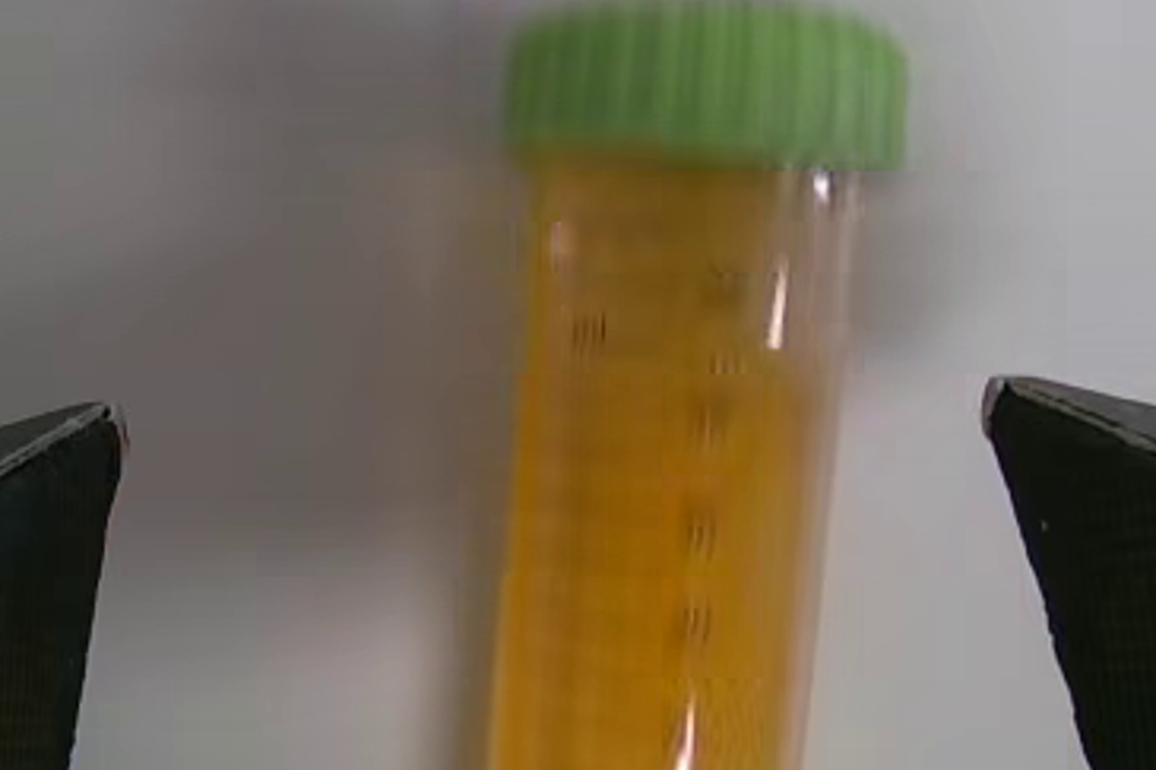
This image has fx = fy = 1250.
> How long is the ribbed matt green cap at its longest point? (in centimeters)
~3.7 cm
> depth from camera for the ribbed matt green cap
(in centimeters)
~10.6 cm
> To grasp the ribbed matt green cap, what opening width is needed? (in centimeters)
~1.3 cm
